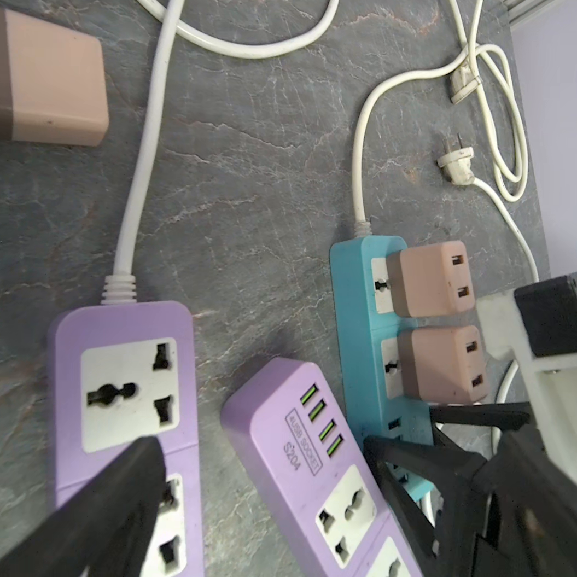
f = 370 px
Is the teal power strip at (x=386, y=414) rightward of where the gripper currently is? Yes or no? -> Yes
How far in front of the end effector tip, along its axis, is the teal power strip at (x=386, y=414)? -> The teal power strip at (x=386, y=414): 3.9 in.
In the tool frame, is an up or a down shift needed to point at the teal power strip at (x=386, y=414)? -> Go down.
